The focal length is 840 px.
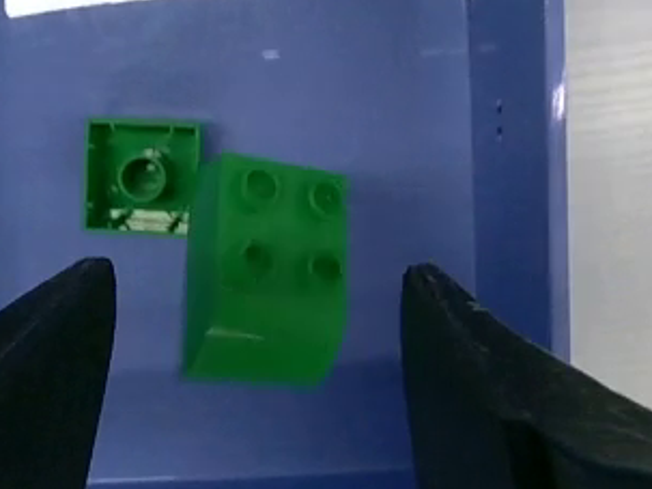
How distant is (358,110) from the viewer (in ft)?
0.81

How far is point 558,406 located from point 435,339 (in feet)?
0.10

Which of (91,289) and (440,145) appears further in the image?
(440,145)

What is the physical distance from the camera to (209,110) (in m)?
0.24

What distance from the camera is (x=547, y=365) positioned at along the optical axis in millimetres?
99

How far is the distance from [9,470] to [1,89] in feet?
0.57

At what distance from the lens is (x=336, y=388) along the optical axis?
0.26 meters

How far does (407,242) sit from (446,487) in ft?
0.49

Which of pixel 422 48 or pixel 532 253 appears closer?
pixel 532 253

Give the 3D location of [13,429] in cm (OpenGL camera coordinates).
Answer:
(-3.6, -2.1, -9.7)

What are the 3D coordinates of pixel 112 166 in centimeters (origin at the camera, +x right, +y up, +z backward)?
(-6.2, 2.2, -24.0)

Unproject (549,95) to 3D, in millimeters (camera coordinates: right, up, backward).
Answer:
(47, 31, -177)

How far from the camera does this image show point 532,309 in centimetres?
20.0

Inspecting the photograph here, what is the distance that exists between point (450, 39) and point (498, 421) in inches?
7.06

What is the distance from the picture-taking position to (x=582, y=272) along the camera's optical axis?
0.859 feet

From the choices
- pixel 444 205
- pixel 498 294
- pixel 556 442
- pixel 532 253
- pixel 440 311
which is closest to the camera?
pixel 556 442

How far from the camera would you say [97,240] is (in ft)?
0.82

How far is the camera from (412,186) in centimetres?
25.1

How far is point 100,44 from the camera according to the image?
0.24 metres

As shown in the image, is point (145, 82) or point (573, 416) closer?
point (573, 416)

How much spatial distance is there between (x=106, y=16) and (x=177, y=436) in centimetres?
12.9

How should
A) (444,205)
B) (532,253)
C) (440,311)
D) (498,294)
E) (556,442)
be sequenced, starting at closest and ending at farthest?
(556,442)
(440,311)
(532,253)
(498,294)
(444,205)
